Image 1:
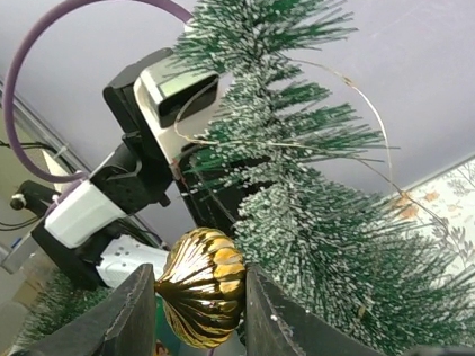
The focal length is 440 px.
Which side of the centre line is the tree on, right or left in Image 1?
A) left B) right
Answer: B) right
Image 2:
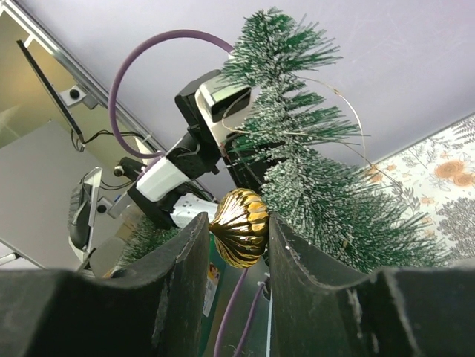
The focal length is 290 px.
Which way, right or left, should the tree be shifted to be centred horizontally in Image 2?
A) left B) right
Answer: A) left
